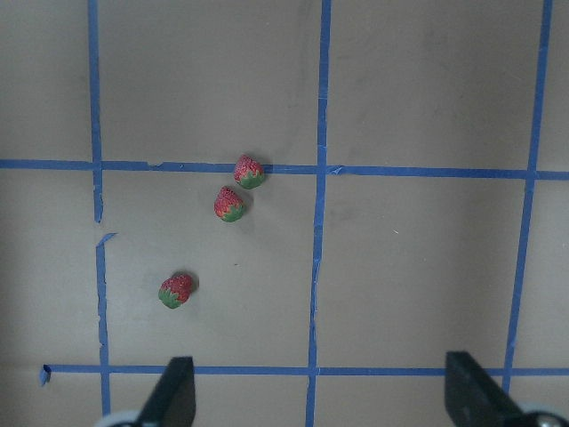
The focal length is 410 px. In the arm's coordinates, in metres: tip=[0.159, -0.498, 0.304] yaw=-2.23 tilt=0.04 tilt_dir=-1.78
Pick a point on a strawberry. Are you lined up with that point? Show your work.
Strawberry: pixel (250, 173)
Where the gripper would land: (290, 242)
Offset right in the image ≈ -0.041 m
Offset up in the image ≈ 0.077 m
Image right, in the arm's axes = (cos(yaw), sin(yaw)) = (cos(-2.23), sin(-2.23)) = (-0.612, -0.790)
Image up, in the arm's axes = (-sin(yaw), cos(yaw)) = (0.790, -0.612)
Move = offset right * image right + offset up * image up = -0.041 * (-0.612, -0.790) + 0.077 * (0.790, -0.612) = (0.086, -0.015) m
Target = tip + move = (0.159, -0.498) + (0.086, -0.015) = (0.245, -0.513) m
Length of the move = sqrt(0.086^2 + (-0.015)^2) = 0.087 m
Lined up (within 0.02 m)? 0.087 >= 0.02, so no
